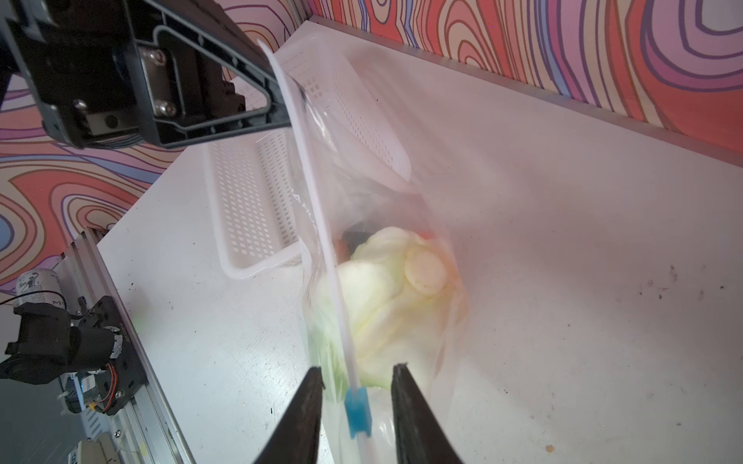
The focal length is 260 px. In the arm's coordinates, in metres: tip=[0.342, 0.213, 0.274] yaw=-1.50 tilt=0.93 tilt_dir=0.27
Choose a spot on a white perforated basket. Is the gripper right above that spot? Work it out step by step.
White perforated basket: at (249, 201)
Going straight down, the gripper lands at: (361, 377)
Gap right in the image ~ -0.234 m
Gap up in the image ~ 0.229 m
Image right, in the arm's axes = (cos(yaw), sin(yaw)) = (cos(-1.50), sin(-1.50)) = (0.071, -0.997)
Image up, in the arm's axes = (-sin(yaw), cos(yaw)) = (0.997, 0.071)
Move = gap right * image right + gap up * image up = -0.234 * (0.071, -0.997) + 0.229 * (0.997, 0.071) = (0.212, 0.250) m
New position = tip + move = (0.342, 0.213) + (0.212, 0.250) = (0.554, 0.463) m
Length of the move = sqrt(0.212**2 + 0.250**2) = 0.328 m
Lined up (within 0.02 m)? 0.328 >= 0.02, so no
